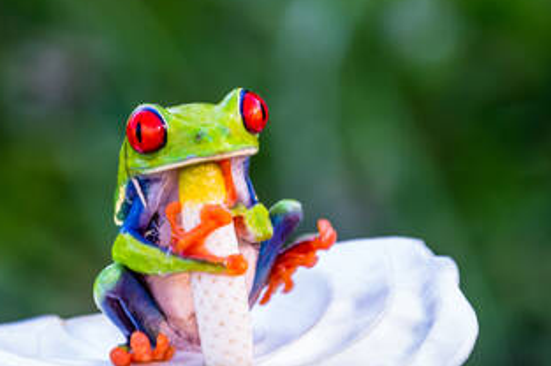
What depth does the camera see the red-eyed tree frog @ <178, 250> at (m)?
0.244 m
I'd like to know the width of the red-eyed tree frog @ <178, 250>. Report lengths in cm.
3.5 cm
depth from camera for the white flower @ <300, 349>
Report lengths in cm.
26.0 cm
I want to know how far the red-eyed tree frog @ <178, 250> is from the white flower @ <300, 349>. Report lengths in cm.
3.1 cm
